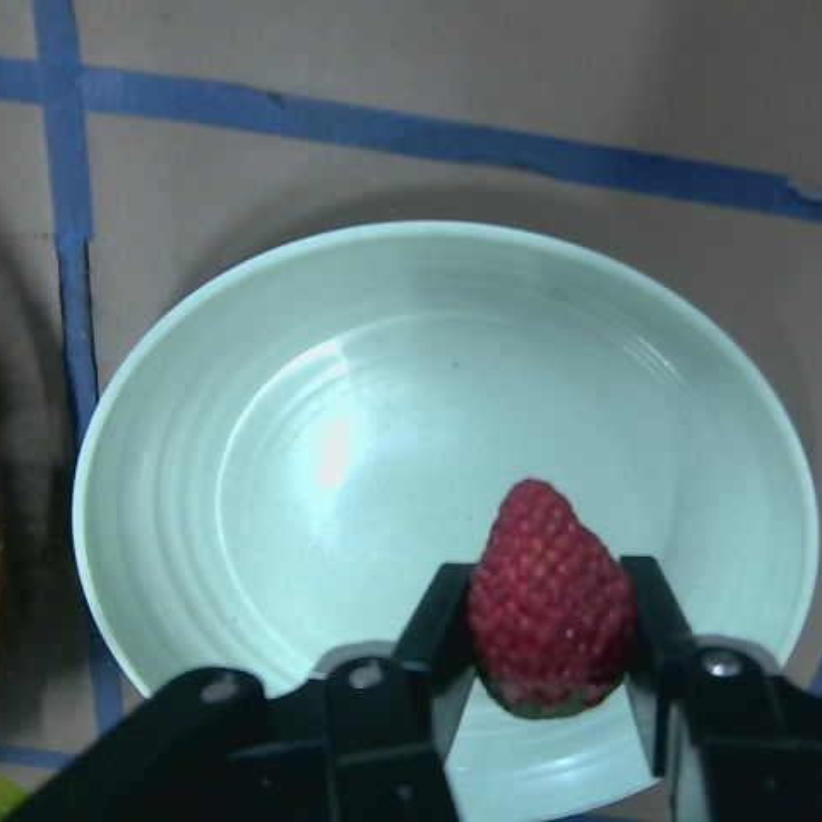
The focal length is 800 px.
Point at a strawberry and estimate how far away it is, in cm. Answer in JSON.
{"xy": [550, 595], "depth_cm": 13.4}
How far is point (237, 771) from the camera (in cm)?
9.6
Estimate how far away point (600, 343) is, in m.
0.197
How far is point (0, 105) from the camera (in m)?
0.187
